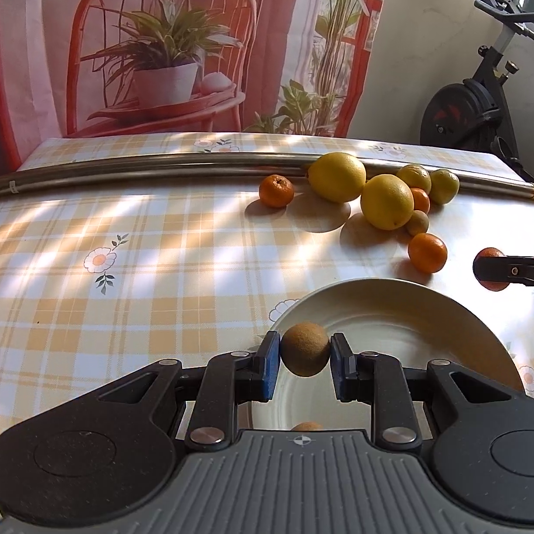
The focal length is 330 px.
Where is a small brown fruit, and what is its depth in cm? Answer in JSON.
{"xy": [305, 349], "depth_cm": 13.8}
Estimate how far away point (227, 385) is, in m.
0.082
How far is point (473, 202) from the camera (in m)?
0.422
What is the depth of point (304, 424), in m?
0.176
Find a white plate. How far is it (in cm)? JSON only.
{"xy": [404, 320], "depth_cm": 24.2}
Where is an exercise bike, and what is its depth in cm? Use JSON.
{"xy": [467, 115], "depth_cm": 109.2}
